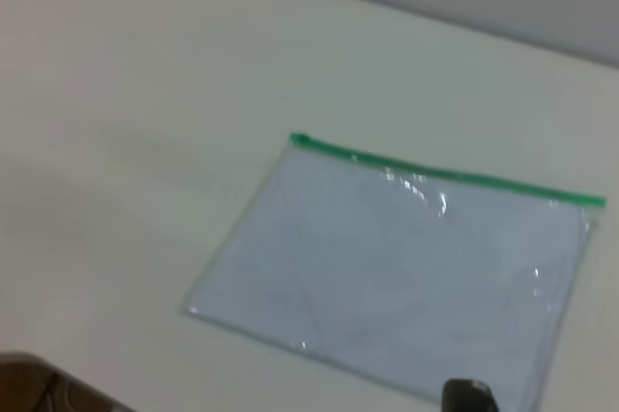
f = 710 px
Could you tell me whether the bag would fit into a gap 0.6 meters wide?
Yes.
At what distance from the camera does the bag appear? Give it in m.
0.638 meters.
